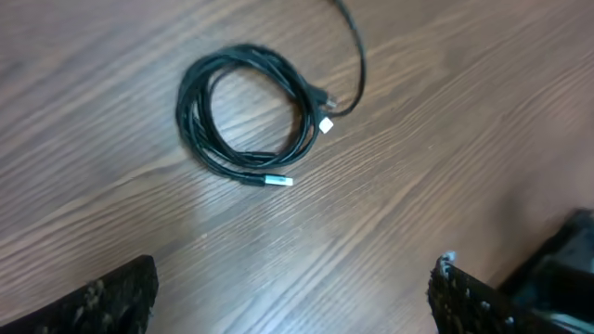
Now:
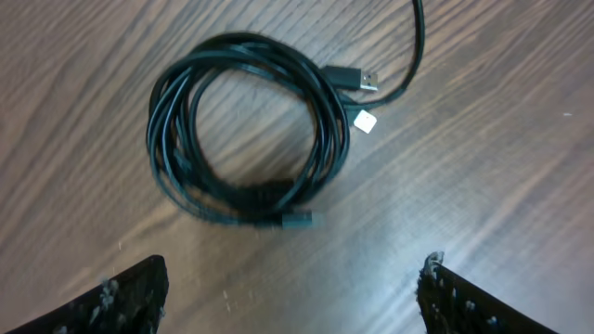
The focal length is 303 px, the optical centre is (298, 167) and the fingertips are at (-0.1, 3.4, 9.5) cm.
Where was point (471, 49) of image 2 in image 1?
[385, 100]
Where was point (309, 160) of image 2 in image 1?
[290, 140]
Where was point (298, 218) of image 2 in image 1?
[278, 178]
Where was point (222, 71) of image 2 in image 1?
[237, 69]
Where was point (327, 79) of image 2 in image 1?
[309, 91]
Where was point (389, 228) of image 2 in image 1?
[328, 201]
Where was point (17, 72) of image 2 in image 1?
[65, 23]
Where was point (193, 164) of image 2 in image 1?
[205, 127]
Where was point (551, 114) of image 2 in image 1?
[423, 146]
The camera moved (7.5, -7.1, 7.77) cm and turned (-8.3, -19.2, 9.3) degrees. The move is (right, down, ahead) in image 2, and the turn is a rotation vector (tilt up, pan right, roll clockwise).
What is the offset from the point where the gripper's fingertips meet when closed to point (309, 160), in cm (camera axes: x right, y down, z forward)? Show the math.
Match in image 1: (290, 140)
Lens distortion: small
Without the rotation = (290, 140) rotated by (8.3, 19.2, -9.3) degrees = (387, 85)
Parallax in x = 387 - 309 = 78 px
Pixels from centre = 387 - 298 = 89 px
Depth = (focal length * move right - pixels from centre * move ahead) / parallax = (303 * 7.5 - 89 * 7.77) / 78 = (2272.5 - 691.53) / 78 = 1580.97 / 78 = 20.3 cm
Right of the camera = (x - centre x) * depth / focal length = (309 - 298) * 20.3 / 303 = 0.7 cm
Down from the camera = (y - centre y) * depth / focal length = (160 - 167) * 20.3 / 303 = -0.5 cm
From the fingertips = (right, down, depth) - fingertips = (0.7, -0.5, 20.3) - (-0.1, 3.4, 9.5) = (0.8, -3.9, 10.8) cm
Would the fingertips close on that exact spot? no
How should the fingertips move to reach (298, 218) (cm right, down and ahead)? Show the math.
Match in image 1: (278, 178)
Lens distortion: small
Without the rotation = (278, 178) rotated by (8.3, 19.2, -9.3) degrees = (380, 128)
Parallax in y = 128 - 218 = -90 px
Pixels from centre = 128 - 167 = -39 px
Depth = (focal length * move down - pixels from centre * move ahead) / parallax = (303 * (-7.1) - (-39) * 7.77) / (-90) = (-2151.3 - (-303.03)) / (-90) = -1848.27 / (-90) = 20.5 cm
Right of the camera = (x - centre x) * depth / focal length = (298 - 298) * 20.5 / 303 = 0.0 cm
Down from the camera = (y - centre y) * depth / focal length = (218 - 167) * 20.5 / 303 = 3.5 cm
From the fingertips = (right, down, depth) - fingertips = (0.0, 3.5, 20.5) - (-0.1, 3.4, 9.5) = (0.1, 0.1, 11.0) cm
Would the fingertips close on that exact spot? no
